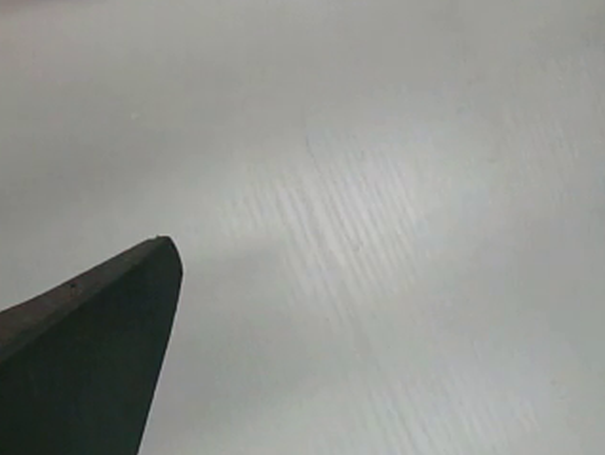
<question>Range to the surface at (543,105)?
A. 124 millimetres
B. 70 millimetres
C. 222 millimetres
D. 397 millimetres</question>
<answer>D. 397 millimetres</answer>
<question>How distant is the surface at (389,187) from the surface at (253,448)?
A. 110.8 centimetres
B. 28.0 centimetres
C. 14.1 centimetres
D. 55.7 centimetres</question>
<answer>C. 14.1 centimetres</answer>
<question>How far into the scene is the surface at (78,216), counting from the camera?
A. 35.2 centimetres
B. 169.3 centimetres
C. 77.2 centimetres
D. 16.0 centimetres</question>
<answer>A. 35.2 centimetres</answer>
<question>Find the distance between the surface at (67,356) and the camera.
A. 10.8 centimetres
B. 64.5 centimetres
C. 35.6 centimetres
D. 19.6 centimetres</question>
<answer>A. 10.8 centimetres</answer>
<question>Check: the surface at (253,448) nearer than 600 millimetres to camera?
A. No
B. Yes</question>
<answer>B. Yes</answer>
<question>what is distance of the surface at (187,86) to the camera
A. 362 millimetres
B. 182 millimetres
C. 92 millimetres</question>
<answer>A. 362 millimetres</answer>
